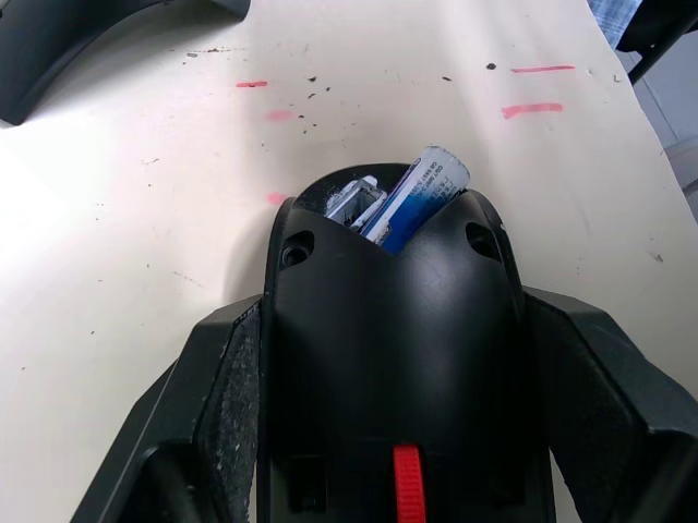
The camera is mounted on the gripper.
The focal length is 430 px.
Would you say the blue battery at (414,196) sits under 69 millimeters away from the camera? nope
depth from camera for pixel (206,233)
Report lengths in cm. approximately 12.6 centimeters
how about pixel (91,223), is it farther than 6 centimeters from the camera yep
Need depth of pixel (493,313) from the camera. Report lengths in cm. approximately 8.6 centimeters
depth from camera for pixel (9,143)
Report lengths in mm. approximately 145 millimeters
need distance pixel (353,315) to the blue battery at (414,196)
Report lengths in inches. approximately 1.2 inches
